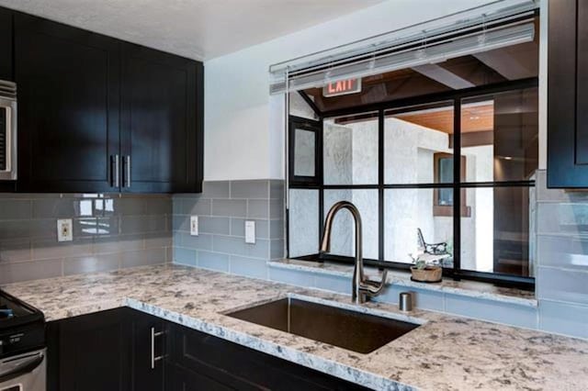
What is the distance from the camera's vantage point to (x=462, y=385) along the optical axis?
1002mm

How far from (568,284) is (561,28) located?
0.76 metres

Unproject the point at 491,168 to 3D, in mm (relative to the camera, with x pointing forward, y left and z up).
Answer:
(1735, -818, 112)

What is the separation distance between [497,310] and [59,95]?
2037mm

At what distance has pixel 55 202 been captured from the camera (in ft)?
7.16

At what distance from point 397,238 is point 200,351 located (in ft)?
3.46

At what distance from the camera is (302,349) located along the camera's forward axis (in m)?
1.24

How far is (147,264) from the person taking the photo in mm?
2566

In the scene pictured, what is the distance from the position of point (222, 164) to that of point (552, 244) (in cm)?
166

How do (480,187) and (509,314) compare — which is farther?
(480,187)

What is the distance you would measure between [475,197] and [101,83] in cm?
183

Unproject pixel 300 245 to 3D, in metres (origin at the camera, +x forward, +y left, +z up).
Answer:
(2.27, -0.04, -0.27)

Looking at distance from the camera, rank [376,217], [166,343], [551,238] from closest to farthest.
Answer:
[551,238]
[166,343]
[376,217]

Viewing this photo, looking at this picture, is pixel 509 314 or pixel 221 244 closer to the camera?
pixel 509 314

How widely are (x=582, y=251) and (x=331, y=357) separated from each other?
837mm

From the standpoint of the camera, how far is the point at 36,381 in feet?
4.96

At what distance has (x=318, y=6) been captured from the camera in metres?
1.77

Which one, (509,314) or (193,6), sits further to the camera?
(193,6)

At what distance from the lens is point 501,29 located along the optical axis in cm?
143

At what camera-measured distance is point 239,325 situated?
146 centimetres

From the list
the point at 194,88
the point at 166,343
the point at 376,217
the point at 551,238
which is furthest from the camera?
the point at 194,88

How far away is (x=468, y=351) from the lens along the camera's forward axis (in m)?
1.22

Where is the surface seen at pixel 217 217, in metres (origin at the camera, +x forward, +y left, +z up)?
(2.43, 0.44, -0.12)
